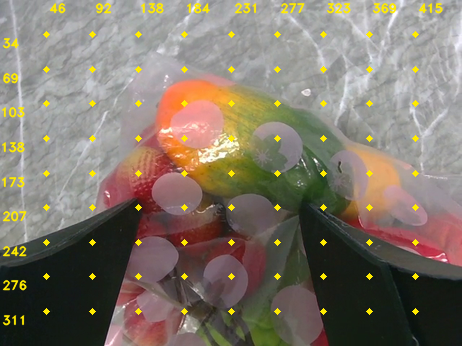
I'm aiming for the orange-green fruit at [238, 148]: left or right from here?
right
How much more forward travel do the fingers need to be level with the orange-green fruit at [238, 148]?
2.4 centimetres
